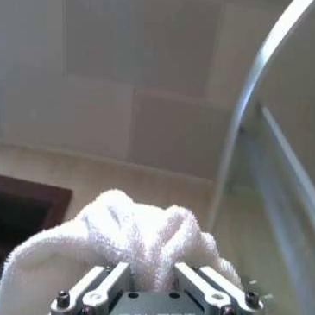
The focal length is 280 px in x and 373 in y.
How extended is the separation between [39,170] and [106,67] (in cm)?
46.0

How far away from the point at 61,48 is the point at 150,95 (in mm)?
406

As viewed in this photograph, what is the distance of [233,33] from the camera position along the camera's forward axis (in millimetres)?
1126

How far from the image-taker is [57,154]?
1329 millimetres

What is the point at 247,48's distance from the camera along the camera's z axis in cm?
114.6

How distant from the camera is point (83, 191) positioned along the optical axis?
3.863ft

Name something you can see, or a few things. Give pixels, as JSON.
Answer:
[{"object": "curved glass shower panel", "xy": [286, 111]}, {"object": "bunched-up white towel", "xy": [122, 237]}]

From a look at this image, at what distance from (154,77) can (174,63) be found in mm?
90

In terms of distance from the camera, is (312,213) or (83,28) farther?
(83,28)

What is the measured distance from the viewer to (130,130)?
1.306 m

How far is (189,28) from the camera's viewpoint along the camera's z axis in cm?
112.8

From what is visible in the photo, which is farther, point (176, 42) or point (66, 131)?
point (66, 131)

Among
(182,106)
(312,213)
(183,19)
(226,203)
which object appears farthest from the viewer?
(182,106)

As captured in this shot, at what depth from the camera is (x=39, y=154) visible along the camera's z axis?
1313 millimetres

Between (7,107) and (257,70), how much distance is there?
1.079 meters

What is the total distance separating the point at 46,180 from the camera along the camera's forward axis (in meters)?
1.192

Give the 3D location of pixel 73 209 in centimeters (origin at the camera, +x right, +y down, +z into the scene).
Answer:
(-33.5, 15.4, 108.7)

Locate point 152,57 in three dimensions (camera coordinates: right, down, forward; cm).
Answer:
(-2.5, -31.3, 118.1)
